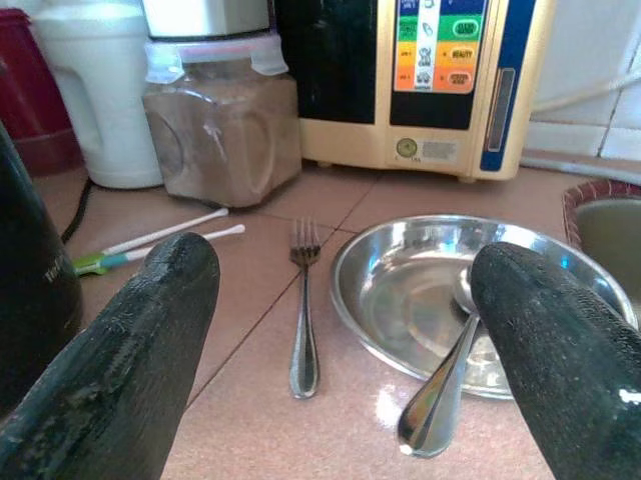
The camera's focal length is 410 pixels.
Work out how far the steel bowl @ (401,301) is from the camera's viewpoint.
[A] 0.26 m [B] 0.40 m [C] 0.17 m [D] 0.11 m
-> A
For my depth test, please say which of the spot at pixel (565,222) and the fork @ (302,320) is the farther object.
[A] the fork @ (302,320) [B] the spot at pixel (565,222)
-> B
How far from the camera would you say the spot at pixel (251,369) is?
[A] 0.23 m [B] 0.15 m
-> A
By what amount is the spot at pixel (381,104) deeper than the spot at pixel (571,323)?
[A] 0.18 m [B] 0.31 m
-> B
